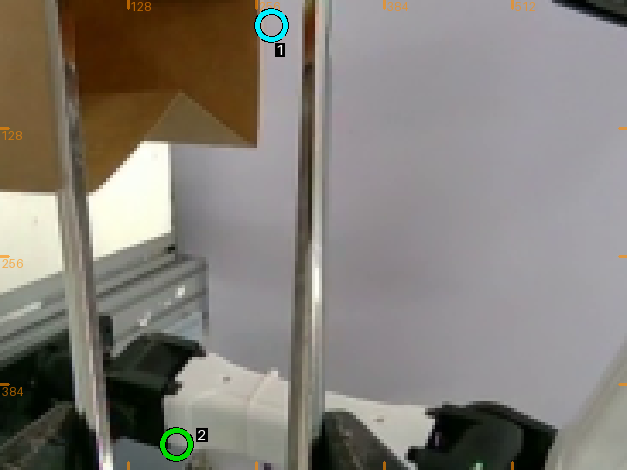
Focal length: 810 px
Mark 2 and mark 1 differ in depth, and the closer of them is mark 2.
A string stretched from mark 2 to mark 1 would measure 44 cm.
